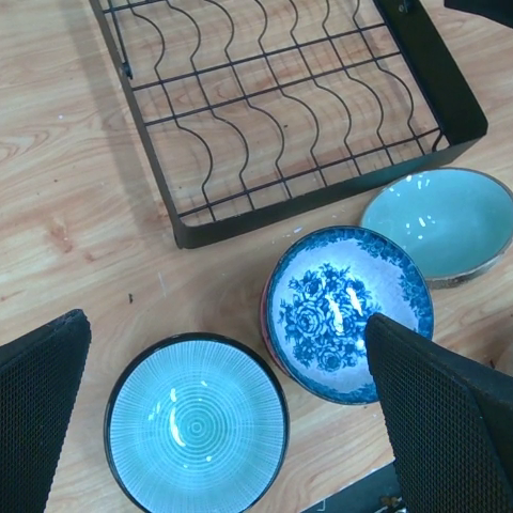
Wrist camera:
Q1. Tell me whether the jaws would still fall short of the dish rack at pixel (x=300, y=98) once pushed 0.2 m along their axis. Reply YES or NO.
A1. YES.

Q2. Need to know: does aligning with the blue flowered bowl at pixel (x=347, y=277) require a leftward move of the jaws? Reply YES or NO.
A2. NO.

Q3. Give me the side offset to the dish rack, measured from the fingertips. Roughly is fine.
A3. 0.07 m right.

Q4. How far forward, along the gripper's axis, is the blue flowered bowl at pixel (x=347, y=277) from the tips of the jaws? Roughly is fine.
A4. 0.13 m.

